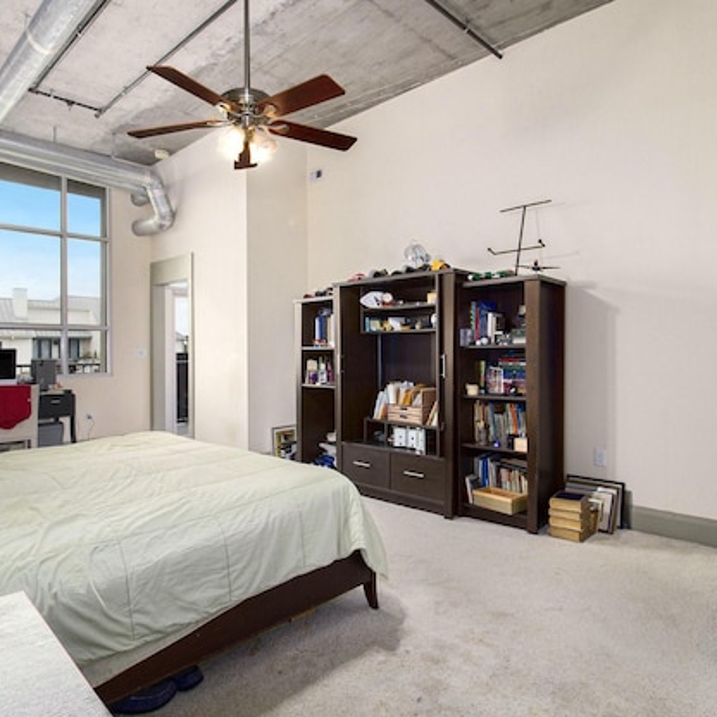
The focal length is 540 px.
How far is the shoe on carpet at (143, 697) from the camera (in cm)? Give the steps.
Opposite edges: (112, 713), (177, 686)
Physical size ≈ 22.6 cm
Apparent size = √((177 − 112)² + (713 − 686)²) = 70 px
Depth = focal length × physical size / apparent size = 540 × 22.6 / 70 = 174.3 cm
